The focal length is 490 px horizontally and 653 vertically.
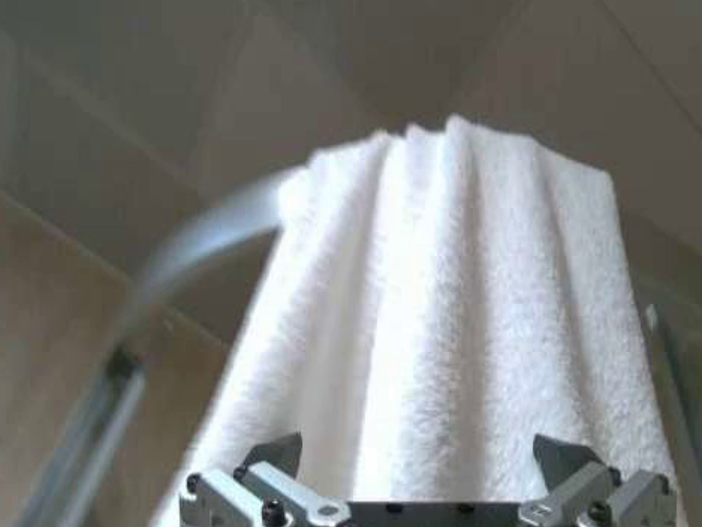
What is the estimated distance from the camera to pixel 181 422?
1008 millimetres

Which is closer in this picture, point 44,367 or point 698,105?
point 698,105

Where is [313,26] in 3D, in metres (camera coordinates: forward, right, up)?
(0.726, -0.052, 0.260)

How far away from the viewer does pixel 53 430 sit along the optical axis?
34.84 inches

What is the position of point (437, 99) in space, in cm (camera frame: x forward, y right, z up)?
(74.1, 13.4, 18.8)

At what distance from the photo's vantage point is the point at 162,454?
0.960 m

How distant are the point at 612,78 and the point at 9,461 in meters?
1.046

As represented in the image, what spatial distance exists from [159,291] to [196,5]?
0.389 m

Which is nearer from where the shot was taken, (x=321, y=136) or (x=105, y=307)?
(x=321, y=136)

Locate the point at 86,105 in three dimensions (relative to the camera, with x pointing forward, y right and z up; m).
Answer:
(0.879, -0.450, 0.202)

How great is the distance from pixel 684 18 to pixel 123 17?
2.648ft

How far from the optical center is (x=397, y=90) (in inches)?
29.42

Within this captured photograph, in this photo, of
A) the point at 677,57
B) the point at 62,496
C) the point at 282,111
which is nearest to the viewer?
the point at 62,496

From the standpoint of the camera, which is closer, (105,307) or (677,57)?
(677,57)

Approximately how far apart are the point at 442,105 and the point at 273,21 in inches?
10.54

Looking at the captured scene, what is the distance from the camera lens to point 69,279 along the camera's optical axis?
102.5 cm

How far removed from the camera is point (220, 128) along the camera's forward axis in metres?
0.846

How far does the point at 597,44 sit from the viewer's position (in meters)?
0.652

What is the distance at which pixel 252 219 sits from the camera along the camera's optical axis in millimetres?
455

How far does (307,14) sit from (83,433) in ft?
1.633

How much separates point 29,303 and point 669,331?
1050 millimetres

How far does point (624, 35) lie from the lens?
2.098 ft

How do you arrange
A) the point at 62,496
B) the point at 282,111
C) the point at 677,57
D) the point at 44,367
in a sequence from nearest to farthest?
the point at 62,496 → the point at 677,57 → the point at 282,111 → the point at 44,367
